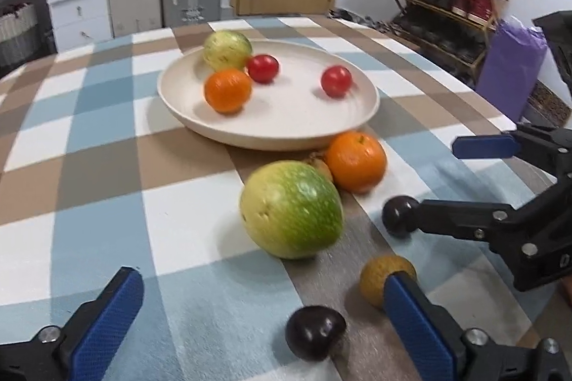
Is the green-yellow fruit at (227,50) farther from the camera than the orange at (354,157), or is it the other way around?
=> green-yellow fruit
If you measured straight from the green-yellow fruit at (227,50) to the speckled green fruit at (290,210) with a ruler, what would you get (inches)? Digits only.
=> 8.1
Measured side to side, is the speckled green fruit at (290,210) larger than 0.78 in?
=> Yes
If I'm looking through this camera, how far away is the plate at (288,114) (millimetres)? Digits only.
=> 257
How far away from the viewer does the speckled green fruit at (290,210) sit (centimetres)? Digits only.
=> 13.1
